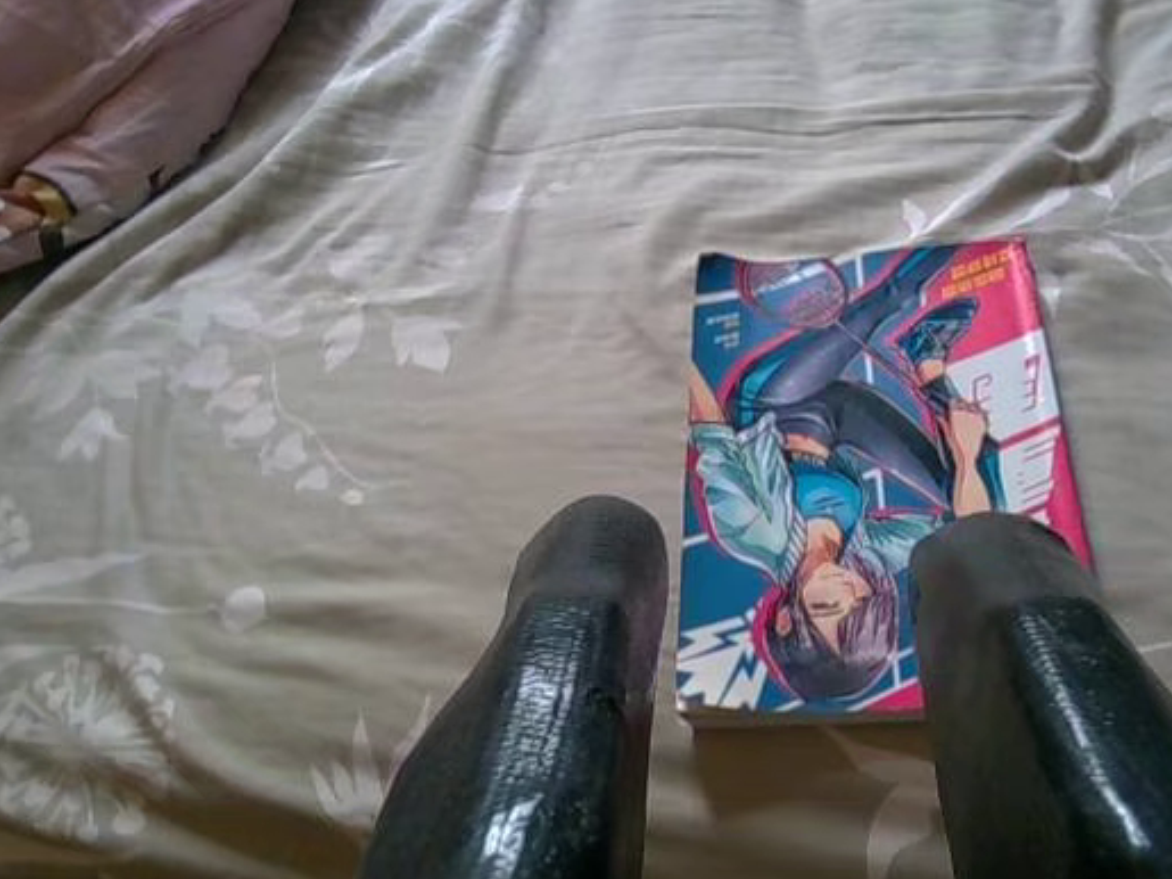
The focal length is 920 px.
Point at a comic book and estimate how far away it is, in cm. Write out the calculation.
Position in the image: (877, 404)
Opposite edges: (686, 488), (1073, 476)
Size in pixels = √((1073 - 686)² + (488 - 476)²) = 387 px
True size ≈ 14.9 cm
Depth = focal length · true size / size in pixels = 920 · 14.9 / 387 = 35.4 cm
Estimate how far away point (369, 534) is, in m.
0.39
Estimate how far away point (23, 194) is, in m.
0.49
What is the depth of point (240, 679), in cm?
36.9
